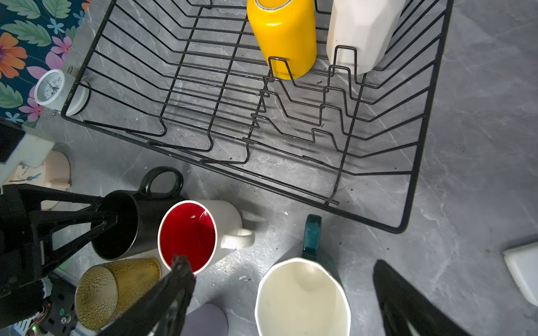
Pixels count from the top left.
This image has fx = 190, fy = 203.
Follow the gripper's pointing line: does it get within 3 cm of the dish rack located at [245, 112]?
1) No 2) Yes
1

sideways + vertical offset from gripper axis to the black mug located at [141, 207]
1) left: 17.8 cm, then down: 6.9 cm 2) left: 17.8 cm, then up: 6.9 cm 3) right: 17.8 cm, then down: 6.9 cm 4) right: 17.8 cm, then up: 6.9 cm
1

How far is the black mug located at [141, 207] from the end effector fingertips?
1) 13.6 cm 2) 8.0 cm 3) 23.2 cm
3

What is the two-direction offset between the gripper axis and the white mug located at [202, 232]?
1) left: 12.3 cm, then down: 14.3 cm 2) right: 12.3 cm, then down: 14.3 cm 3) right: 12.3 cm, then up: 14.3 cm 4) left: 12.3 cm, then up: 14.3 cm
1

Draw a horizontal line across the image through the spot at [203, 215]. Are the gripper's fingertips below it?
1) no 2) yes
2

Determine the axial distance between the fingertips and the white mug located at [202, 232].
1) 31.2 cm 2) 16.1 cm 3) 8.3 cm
2

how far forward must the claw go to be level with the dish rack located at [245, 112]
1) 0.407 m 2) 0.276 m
2

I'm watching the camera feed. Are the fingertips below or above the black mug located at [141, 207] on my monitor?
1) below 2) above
1

